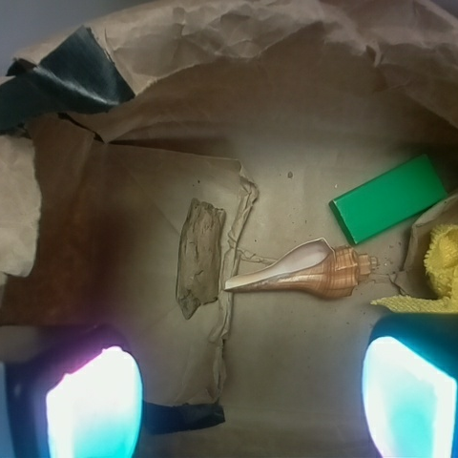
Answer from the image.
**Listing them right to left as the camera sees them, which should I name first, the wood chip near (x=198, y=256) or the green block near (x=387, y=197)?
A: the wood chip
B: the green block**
B: the green block

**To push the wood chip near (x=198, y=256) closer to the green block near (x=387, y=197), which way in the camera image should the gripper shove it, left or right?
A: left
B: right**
B: right

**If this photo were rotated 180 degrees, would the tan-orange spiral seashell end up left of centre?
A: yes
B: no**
A: yes

